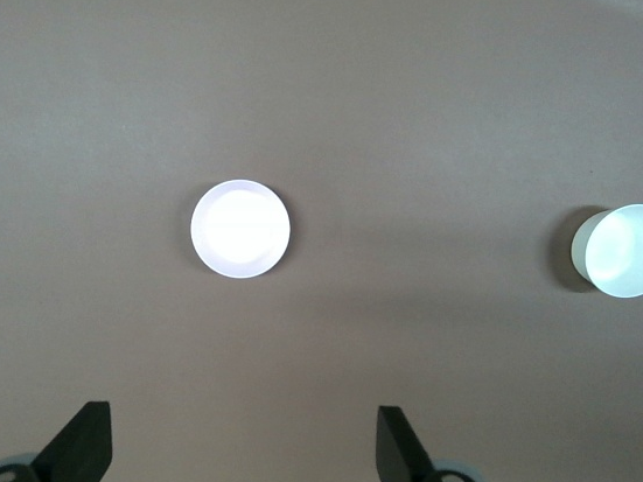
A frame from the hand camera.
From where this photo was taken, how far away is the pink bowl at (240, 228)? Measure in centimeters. 58.5 centimeters
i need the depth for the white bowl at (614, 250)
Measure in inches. 22.4 inches
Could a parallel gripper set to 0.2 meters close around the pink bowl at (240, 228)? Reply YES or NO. YES
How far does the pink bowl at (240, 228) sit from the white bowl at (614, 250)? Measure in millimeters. 476 millimeters
